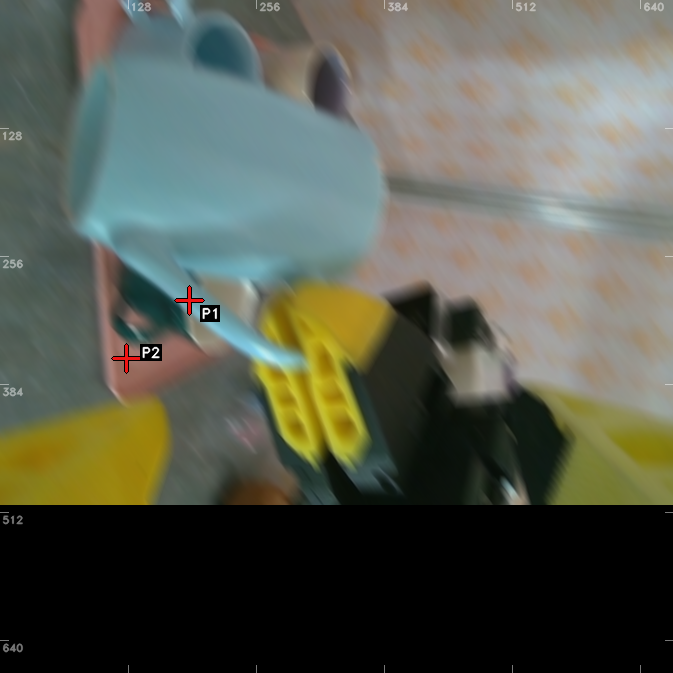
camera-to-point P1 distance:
0.132 m
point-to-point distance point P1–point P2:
0.344 m
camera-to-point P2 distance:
0.420 m
